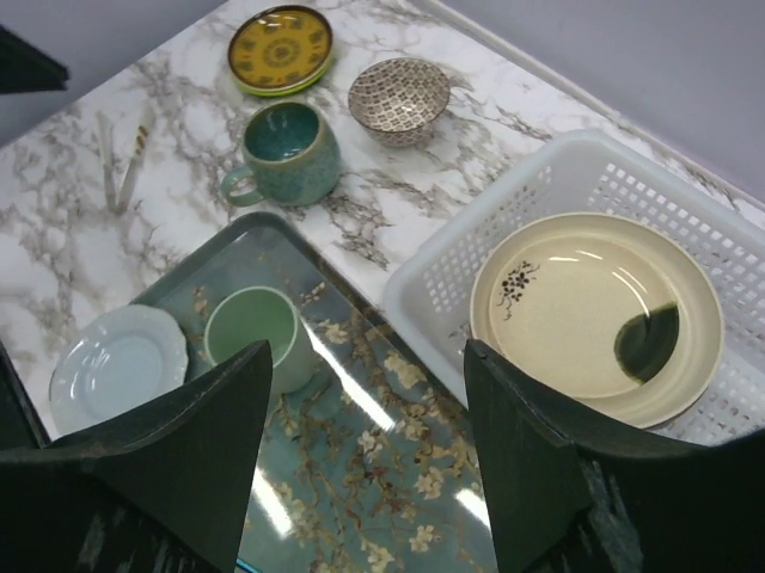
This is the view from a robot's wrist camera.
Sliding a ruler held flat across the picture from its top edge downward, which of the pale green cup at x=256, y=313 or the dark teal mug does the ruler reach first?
the dark teal mug
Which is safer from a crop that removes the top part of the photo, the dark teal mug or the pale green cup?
the pale green cup
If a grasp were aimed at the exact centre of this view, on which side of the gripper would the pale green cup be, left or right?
left
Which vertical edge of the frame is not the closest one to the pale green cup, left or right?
right
